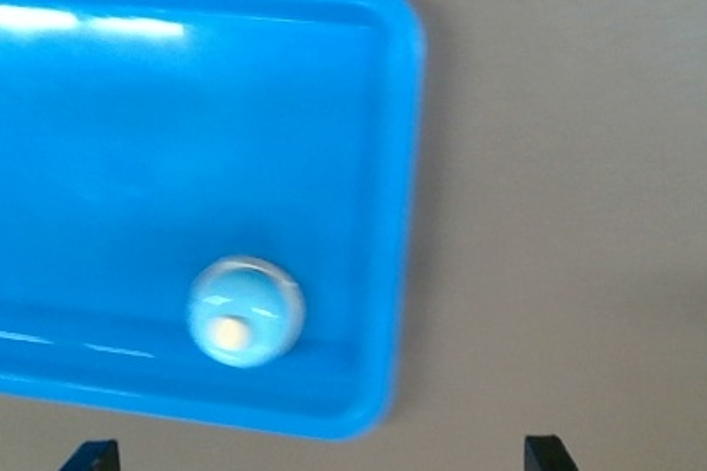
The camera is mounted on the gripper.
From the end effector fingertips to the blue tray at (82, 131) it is 0.313 metres.
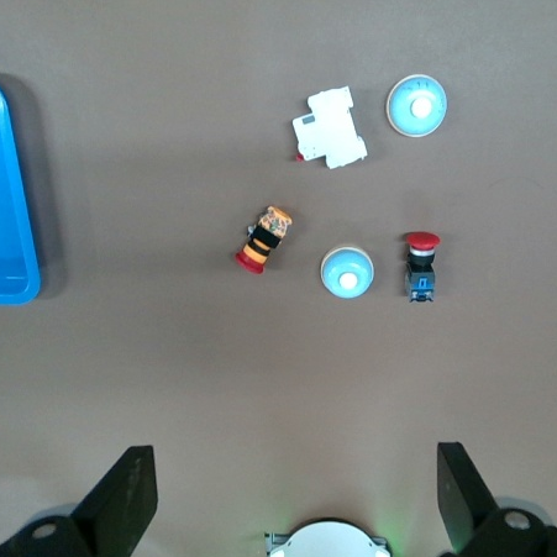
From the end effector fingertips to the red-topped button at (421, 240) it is 0.416 metres.
